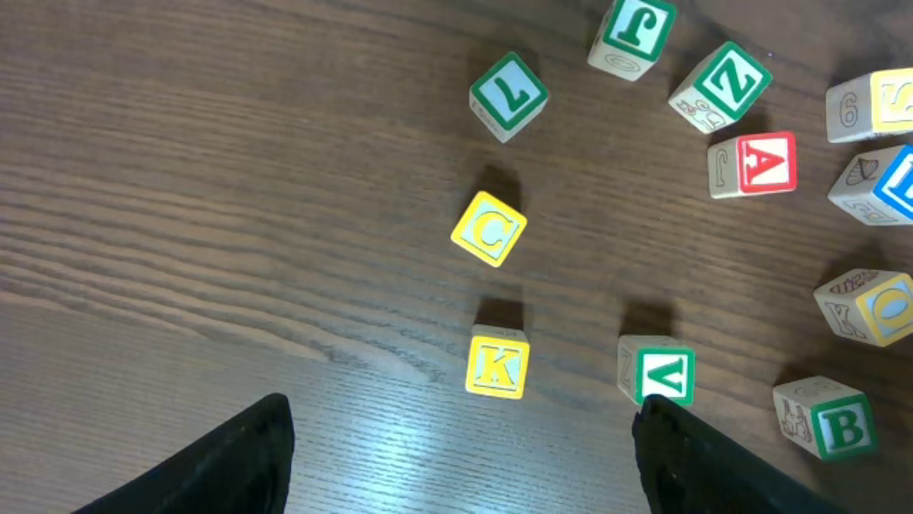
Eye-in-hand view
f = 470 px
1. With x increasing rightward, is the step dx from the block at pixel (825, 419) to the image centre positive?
no
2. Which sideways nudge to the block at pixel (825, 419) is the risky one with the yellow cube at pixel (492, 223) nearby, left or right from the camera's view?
left
